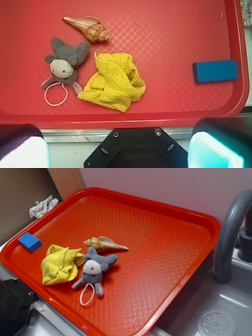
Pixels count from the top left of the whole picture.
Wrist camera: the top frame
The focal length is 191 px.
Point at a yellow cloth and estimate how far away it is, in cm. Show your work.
Location: (111, 79)
Opposite edges: (106, 107), (123, 53)
Apparent size = sqrt((123 - 106)**2 + (107 - 53)**2) = 57 px
True size ~ 8.0 cm
Depth = focal length * true size / apparent size = 191 * 8.0 / 57 = 26.8 cm
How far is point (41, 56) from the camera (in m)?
0.290
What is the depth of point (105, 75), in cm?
26.3
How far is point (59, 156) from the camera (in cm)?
27.8
